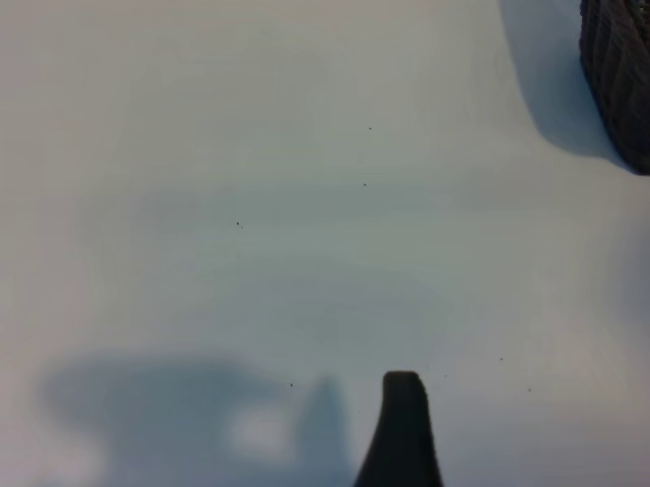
[INFO] the point at (407, 170) z distance from camera: 32 cm
[INFO] the point at (496, 308) depth (from camera): 28 cm
[INFO] the point at (99, 153) depth from viewpoint: 33 cm
[INFO] the point at (141, 164) ↔ the point at (407, 170) distance: 16 cm
[INFO] depth at the point at (538, 54): 37 cm
[INFO] camera depth of the point at (419, 302): 28 cm
[INFO] the point at (141, 164) depth: 32 cm
[INFO] camera depth of the point at (518, 251): 30 cm
